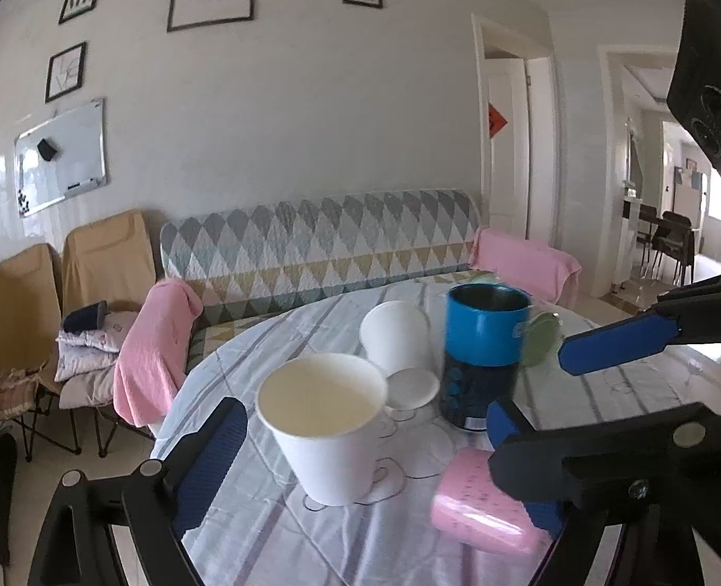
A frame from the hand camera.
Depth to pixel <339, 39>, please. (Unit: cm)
125.5 centimetres.
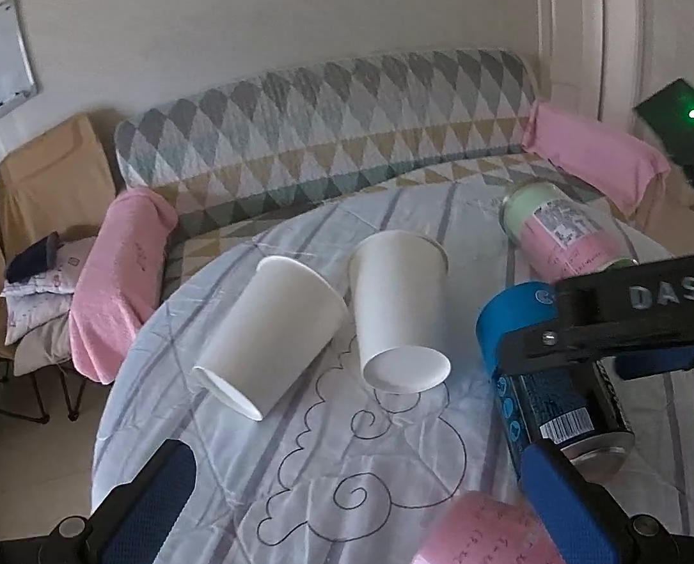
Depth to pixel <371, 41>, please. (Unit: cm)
129.8 centimetres.
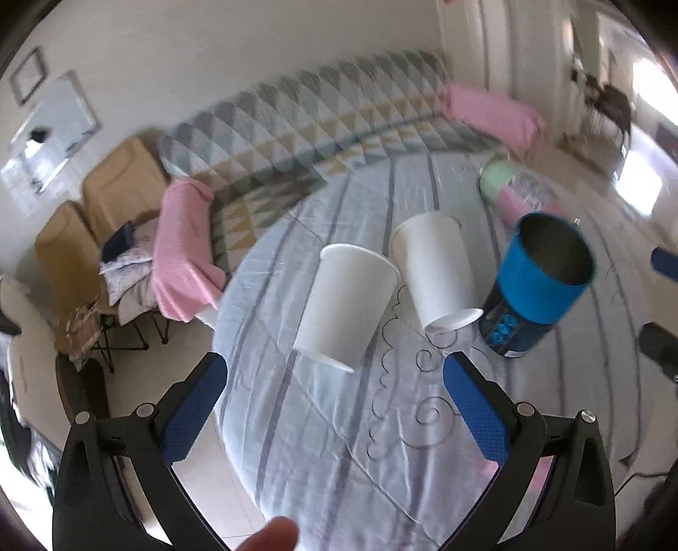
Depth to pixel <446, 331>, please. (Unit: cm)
21.2 centimetres.
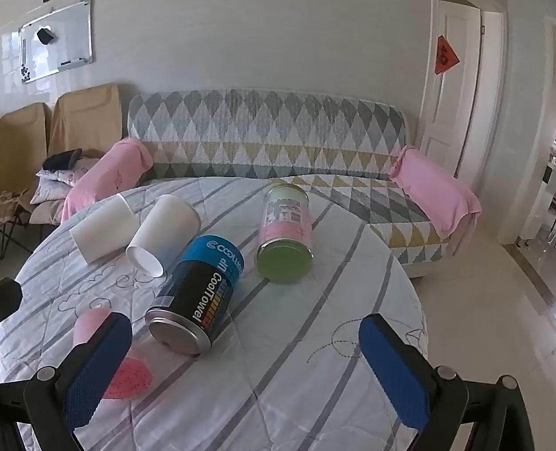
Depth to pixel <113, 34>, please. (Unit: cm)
103.0 centimetres.
